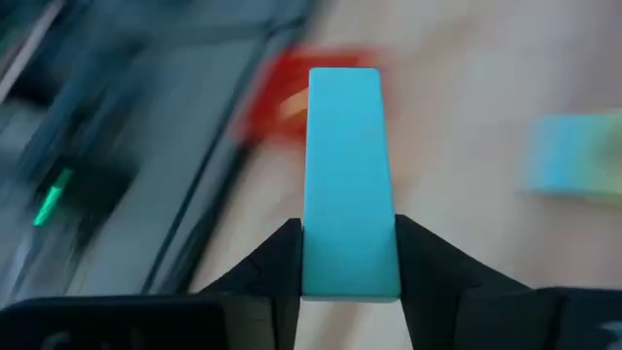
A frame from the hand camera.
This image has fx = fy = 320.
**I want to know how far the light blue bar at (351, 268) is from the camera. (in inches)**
3.6 in

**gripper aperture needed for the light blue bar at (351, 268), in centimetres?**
2.8 cm

